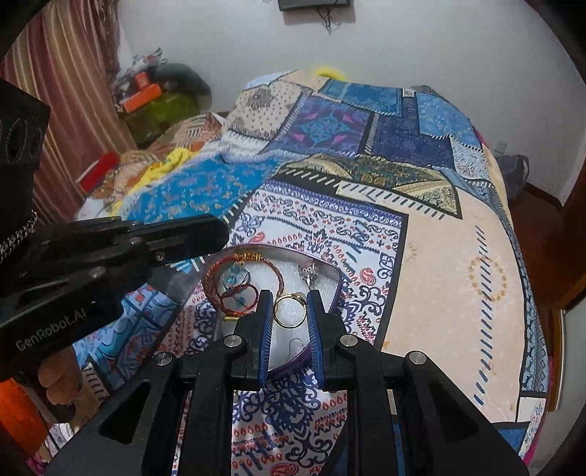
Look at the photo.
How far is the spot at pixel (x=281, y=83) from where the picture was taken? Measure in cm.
54.3 cm
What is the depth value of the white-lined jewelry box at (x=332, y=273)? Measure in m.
0.154 m
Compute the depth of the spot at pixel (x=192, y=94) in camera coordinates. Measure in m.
1.342 m
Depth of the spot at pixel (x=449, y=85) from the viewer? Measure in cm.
78.4 cm
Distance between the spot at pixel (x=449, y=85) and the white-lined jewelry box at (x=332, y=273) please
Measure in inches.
56.2 in
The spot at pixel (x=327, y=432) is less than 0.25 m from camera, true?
Yes
